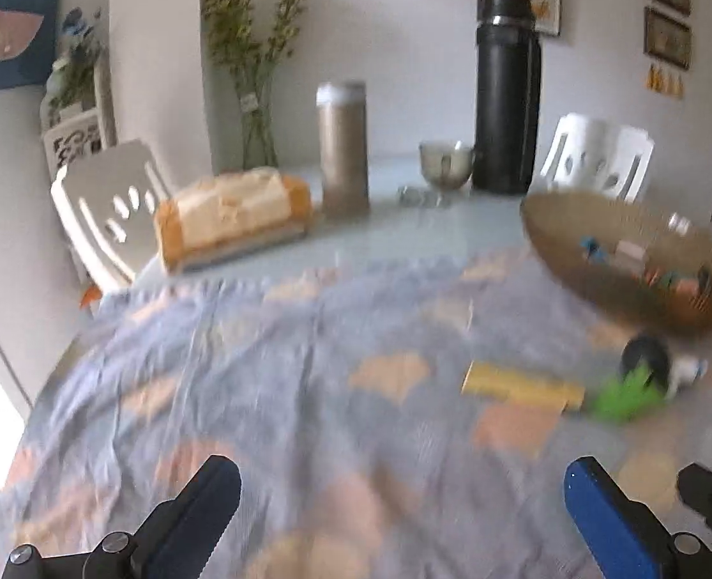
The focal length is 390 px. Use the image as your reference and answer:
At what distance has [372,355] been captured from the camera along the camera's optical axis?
0.282m

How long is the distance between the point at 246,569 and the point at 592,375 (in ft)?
0.839

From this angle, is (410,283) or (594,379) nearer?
(594,379)

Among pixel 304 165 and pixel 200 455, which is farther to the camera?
pixel 304 165

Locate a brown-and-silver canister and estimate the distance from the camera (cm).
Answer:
(344, 150), 52.6 cm

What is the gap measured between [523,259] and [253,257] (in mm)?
314

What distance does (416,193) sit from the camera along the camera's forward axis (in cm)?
65.2

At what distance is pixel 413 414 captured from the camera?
228 mm

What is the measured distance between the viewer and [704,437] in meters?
0.172

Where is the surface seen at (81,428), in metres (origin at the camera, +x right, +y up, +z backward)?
(-0.206, -0.091, -0.224)

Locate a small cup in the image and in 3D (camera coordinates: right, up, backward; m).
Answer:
(445, 163), at (0.152, 0.227, -0.660)

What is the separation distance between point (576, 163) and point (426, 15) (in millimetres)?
570

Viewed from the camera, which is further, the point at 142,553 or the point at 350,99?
the point at 350,99

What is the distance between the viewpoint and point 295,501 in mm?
177

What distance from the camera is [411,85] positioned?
97.8 cm

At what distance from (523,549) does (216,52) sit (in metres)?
1.057

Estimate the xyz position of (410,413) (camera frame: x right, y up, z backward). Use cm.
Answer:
(3.3, -7.5, -22.8)

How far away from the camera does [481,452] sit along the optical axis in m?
0.197

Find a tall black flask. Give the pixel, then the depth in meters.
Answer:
[507, 92], 0.575 meters

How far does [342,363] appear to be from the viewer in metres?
0.276

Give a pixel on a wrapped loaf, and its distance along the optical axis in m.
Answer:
[234,214], 0.451 m
